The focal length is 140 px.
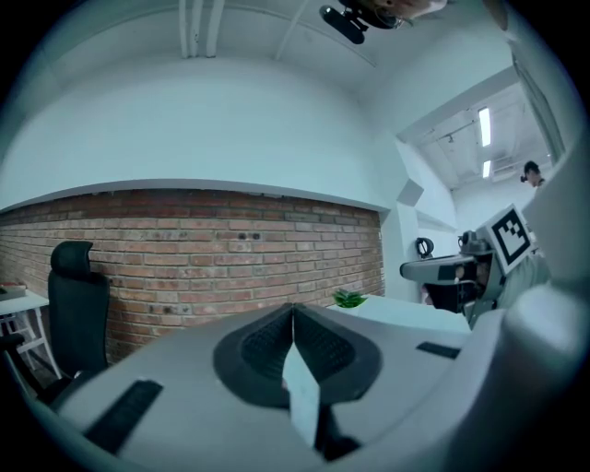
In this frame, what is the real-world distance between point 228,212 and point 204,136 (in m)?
0.398

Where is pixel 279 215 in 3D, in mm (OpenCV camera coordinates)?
(-69, -124, 761)

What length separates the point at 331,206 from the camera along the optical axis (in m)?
0.916

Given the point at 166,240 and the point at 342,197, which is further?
the point at 342,197

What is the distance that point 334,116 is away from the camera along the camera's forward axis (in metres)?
0.904

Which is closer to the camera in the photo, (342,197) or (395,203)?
(342,197)

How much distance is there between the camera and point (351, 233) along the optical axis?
96.0 cm

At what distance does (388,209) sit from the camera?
101.1cm

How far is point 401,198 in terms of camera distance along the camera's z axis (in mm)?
986

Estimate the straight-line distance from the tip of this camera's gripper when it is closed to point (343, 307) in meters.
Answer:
0.548

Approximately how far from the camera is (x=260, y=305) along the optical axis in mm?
653

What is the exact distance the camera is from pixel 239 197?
2.243ft

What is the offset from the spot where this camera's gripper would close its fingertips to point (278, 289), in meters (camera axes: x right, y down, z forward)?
(-0.078, 0.221, 0.592)

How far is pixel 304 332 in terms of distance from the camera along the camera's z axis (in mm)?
86

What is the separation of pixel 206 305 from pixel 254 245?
1.226ft

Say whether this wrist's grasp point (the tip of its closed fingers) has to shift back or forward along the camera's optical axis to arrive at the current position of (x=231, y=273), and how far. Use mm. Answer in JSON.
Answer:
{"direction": "forward", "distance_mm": 515}

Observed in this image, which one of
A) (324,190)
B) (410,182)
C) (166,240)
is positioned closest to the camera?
(166,240)

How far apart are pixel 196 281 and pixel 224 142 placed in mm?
672

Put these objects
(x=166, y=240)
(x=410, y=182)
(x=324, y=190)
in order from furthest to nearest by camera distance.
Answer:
(x=410, y=182), (x=324, y=190), (x=166, y=240)

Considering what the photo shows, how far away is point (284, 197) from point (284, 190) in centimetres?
11.0

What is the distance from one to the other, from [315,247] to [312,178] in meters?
0.398

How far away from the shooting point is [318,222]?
33.72 inches

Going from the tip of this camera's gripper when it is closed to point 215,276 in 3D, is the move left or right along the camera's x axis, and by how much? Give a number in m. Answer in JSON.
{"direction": "left", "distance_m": 0.368}

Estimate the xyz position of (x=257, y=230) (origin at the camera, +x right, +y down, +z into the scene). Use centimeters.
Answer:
(-17.7, -3.9, 70.3)

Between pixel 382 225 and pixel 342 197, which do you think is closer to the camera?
pixel 342 197

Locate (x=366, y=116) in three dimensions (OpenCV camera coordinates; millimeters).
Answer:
(816, -1333, 1133)

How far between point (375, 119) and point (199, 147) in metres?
1.606
